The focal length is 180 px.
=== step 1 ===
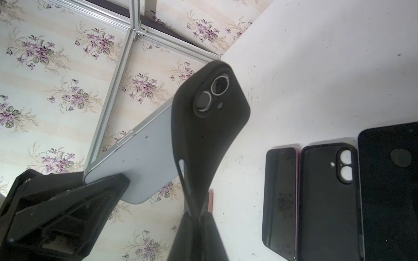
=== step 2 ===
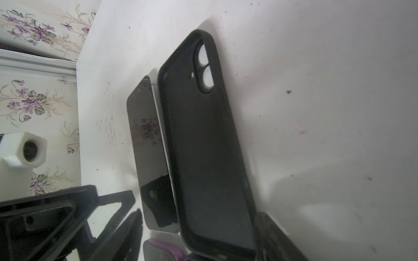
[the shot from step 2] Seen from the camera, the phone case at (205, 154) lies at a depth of 14 centimetres.
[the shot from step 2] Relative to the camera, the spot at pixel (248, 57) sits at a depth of 11 centimetres.
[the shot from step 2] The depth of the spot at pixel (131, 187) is 25 centimetres.
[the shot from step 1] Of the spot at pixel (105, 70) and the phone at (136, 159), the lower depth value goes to the phone at (136, 159).
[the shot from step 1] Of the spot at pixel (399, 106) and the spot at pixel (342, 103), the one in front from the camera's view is the spot at pixel (399, 106).
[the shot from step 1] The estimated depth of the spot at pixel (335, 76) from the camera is 26 centimetres.
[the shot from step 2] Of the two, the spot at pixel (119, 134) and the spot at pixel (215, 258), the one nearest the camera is the spot at pixel (215, 258).
